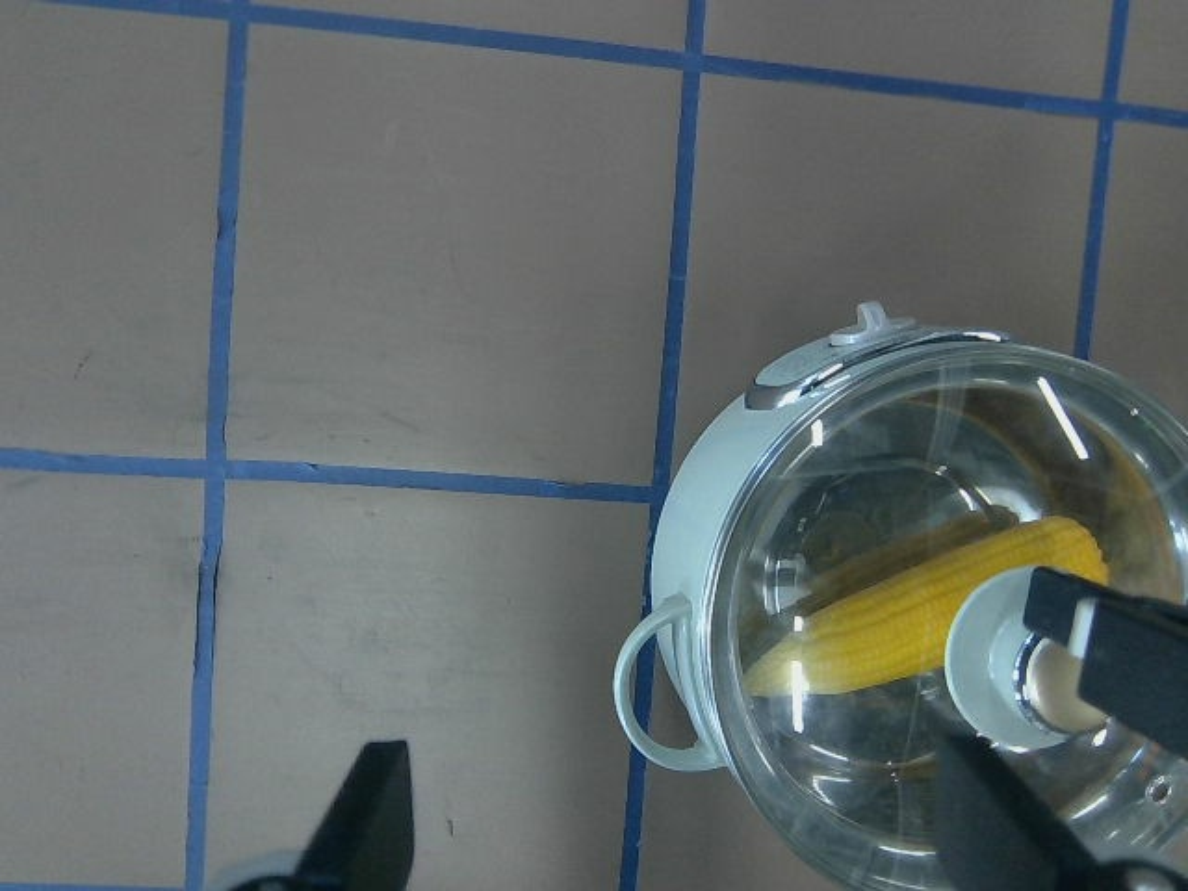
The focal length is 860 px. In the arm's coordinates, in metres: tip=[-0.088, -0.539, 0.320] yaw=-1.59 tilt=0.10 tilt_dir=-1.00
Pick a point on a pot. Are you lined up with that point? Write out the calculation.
Pot: pixel (897, 455)
Spot straight below the gripper: (573, 524)
Gap right in the picture ≈ 0.164 m
Gap up in the picture ≈ 0.039 m
Picture right, in the arm's axes = (cos(yaw), sin(yaw)) = (cos(-1.59), sin(-1.59)) = (-0.019, -1.000)
Picture up, in the arm's axes = (-sin(yaw), cos(yaw)) = (1.000, -0.019)
Move = gap right * picture right + gap up * picture up = 0.164 * (-0.019, -1.000) + 0.039 * (1.000, -0.019) = (0.036, -0.165) m
Target = tip + move = (-0.088, -0.539) + (0.036, -0.165) = (-0.052, -0.704) m
Length of the move = sqrt(0.036^2 + (-0.165)^2) = 0.169 m
Lined up (within 0.02 m)? 0.169 >= 0.02, so no
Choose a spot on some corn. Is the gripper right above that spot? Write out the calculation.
Corn: pixel (880, 635)
Spot straight below the gripper: (573, 524)
Gap right in the picture ≈ 0.139 m
Gap up in the picture ≈ -0.042 m
Picture right, in the arm's axes = (cos(yaw), sin(yaw)) = (cos(-1.59), sin(-1.59)) = (-0.019, -1.000)
Picture up, in the arm's axes = (-sin(yaw), cos(yaw)) = (1.000, -0.019)
Move = gap right * picture right + gap up * picture up = 0.139 * (-0.019, -1.000) + (-0.042) * (1.000, -0.019) = (-0.045, -0.138) m
Target = tip + move = (-0.088, -0.539) + (-0.045, -0.138) = (-0.133, -0.677) m
Length of the move = sqrt((-0.045)^2 + (-0.138)^2) = 0.145 m
Lined up (within 0.02 m)? 0.145 >= 0.02, so no
